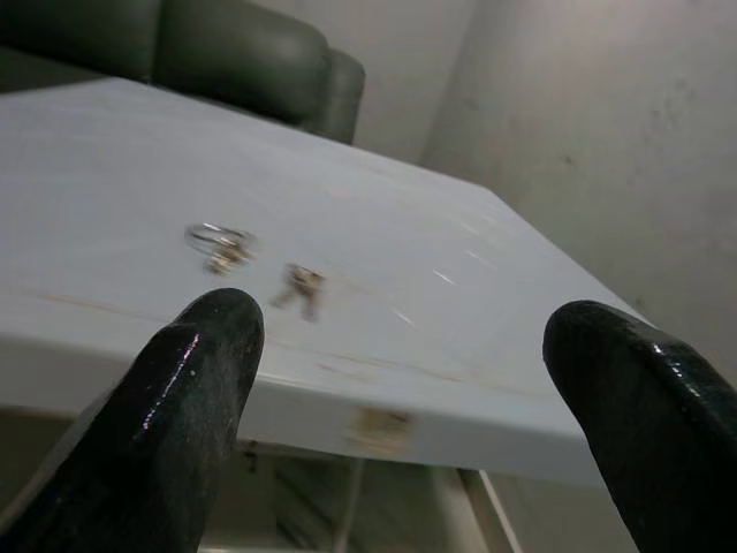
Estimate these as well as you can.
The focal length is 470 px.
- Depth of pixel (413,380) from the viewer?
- 26.5 centimeters.
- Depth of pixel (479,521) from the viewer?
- 106.8 centimeters.
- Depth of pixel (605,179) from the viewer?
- 93.7 centimeters.
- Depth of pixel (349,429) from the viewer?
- 23.8 centimeters.
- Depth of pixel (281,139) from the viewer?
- 74.7 centimeters.
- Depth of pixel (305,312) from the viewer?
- 29.1 centimeters.
